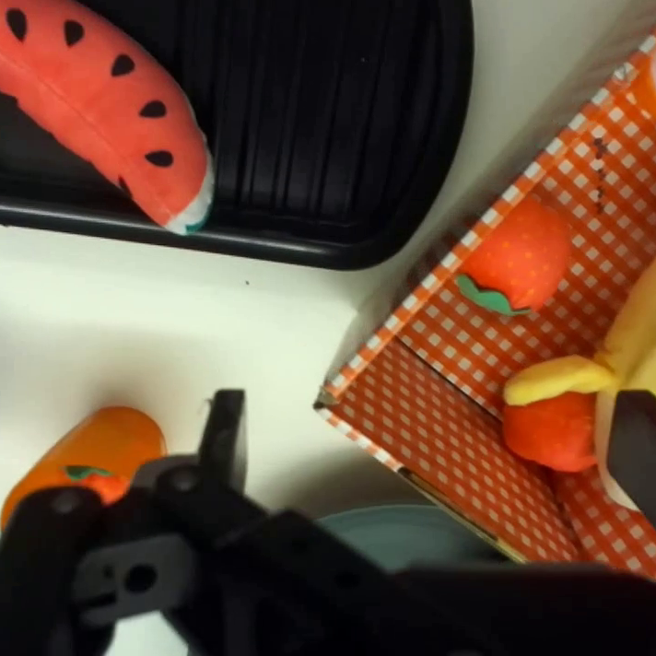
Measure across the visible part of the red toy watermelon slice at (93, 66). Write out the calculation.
True span ≈ 5.3 cm
Opposite edges: (41, 128), (123, 32)
Span in pixels = √((123 - 41)² + (128 - 32)²) = 126 px
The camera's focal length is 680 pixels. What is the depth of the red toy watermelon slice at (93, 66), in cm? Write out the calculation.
Depth = focal length · true span / span in pixels = 680 · 5.3 / 126 = 28.6 cm
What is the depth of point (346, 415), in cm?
27.9
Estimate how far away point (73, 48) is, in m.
0.271
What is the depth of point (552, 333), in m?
0.357
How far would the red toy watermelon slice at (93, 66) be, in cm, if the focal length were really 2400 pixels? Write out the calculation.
Depth = focal length · true span / span in pixels = 2400 · 5.3 / 126 = 101.0 cm
